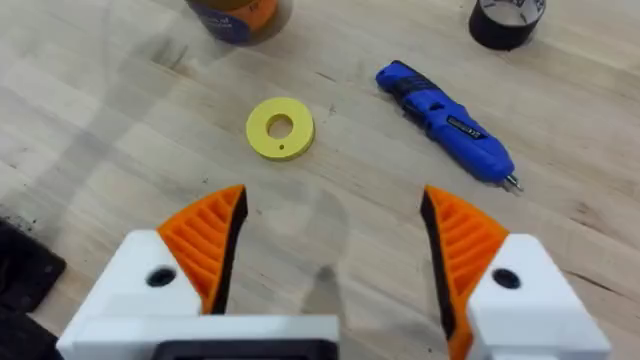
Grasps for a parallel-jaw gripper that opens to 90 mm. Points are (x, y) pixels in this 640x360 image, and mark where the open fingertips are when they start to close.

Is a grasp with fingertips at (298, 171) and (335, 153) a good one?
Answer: No

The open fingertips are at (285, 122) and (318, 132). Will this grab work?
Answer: No

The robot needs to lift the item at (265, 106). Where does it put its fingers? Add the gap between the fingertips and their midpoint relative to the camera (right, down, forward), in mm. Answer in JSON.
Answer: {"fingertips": [[281, 131], [318, 116]], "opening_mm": 54, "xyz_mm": [-33, -69, 493]}

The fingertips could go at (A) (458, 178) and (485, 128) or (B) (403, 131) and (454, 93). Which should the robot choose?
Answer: B

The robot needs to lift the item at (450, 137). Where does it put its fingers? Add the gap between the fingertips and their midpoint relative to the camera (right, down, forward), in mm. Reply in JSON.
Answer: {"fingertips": [[414, 141], [467, 103]], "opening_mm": 87, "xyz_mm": [149, -66, 465]}

